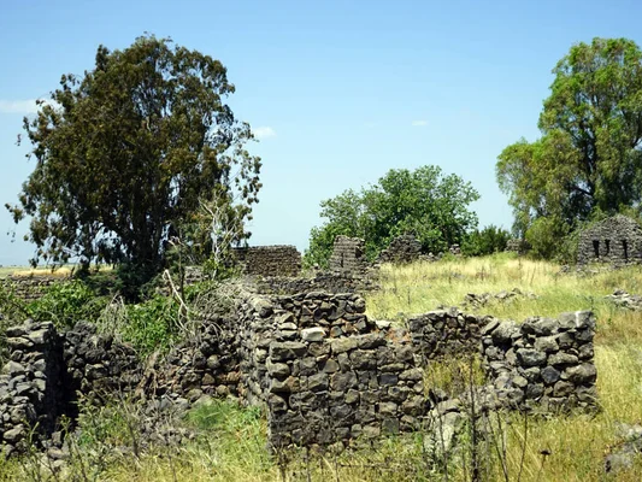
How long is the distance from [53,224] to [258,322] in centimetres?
2004

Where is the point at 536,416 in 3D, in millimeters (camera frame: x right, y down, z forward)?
(2553, 2075, 8002)

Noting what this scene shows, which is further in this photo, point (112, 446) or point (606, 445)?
point (112, 446)

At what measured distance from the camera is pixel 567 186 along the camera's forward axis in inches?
1526

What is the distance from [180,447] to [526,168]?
131 ft

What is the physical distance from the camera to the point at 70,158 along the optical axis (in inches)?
1045

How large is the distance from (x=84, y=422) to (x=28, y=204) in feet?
67.2

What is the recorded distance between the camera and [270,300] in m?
11.1

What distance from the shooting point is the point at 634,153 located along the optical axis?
3658cm

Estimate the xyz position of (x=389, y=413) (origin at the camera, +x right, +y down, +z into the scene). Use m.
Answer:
(0.81, 2.03, 7.93)

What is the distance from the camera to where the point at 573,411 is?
26.2ft

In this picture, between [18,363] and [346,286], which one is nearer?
[18,363]

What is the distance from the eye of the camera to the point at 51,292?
600 inches

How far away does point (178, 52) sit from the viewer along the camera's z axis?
30.0 meters

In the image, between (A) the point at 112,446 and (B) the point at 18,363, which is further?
(B) the point at 18,363

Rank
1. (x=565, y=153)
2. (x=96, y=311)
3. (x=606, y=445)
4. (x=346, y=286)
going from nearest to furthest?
(x=606, y=445) → (x=96, y=311) → (x=346, y=286) → (x=565, y=153)

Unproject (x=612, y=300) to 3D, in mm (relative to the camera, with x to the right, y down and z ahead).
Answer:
(6872, 1406, 15936)

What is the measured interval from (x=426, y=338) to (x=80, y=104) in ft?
68.4

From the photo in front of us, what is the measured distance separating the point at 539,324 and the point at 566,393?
88 centimetres

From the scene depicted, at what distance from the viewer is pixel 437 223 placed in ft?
128

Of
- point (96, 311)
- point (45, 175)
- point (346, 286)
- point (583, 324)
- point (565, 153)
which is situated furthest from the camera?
point (565, 153)

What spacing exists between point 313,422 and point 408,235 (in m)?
24.0

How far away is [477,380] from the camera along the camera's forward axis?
31.3 ft
